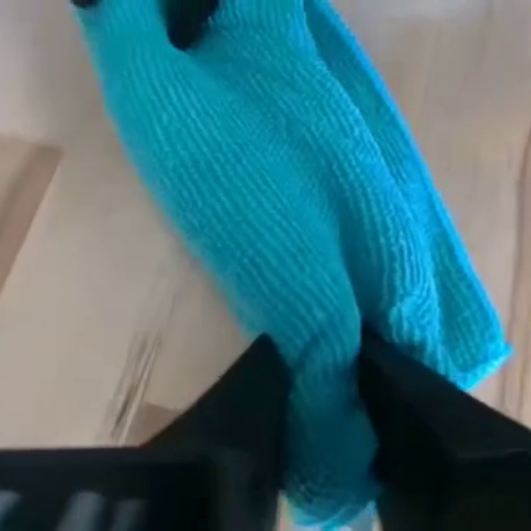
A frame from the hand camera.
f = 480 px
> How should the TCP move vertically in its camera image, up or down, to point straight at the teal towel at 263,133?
Move up in the image.
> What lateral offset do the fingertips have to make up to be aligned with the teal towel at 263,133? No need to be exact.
From here, 13mm to the left.
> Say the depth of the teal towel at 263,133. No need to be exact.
Around 101mm.
